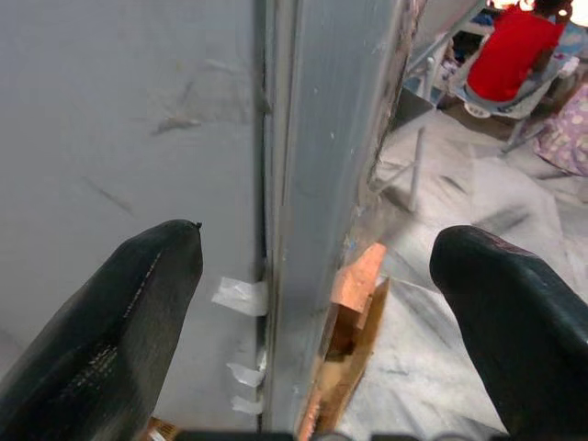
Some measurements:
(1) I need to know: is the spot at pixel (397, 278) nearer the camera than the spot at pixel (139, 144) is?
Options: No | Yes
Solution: No
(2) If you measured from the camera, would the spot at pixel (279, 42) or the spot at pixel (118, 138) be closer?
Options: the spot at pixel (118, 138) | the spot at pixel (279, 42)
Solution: the spot at pixel (279, 42)
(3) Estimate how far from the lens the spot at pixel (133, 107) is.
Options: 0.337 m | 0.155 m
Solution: 0.155 m
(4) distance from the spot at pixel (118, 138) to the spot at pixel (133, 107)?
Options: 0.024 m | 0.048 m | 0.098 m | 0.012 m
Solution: 0.024 m
